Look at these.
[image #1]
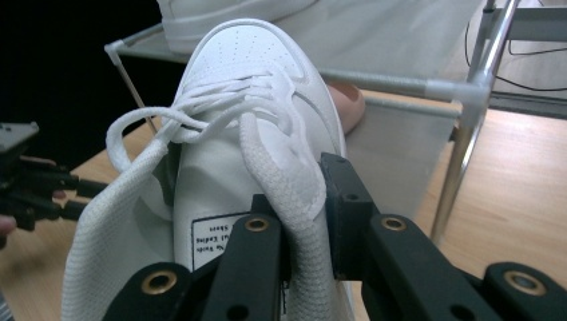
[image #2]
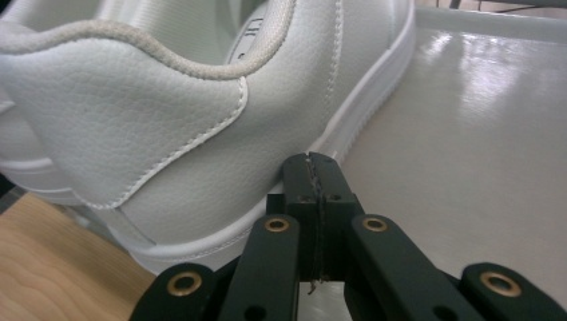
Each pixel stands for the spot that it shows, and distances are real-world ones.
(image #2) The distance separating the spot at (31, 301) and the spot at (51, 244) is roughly 0.068 m.
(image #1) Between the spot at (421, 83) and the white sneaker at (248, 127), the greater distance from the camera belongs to the spot at (421, 83).
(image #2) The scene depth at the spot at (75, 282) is 0.333 m.
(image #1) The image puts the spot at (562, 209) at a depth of 0.310 m.
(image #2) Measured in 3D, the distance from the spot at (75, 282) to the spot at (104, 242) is 0.050 m.
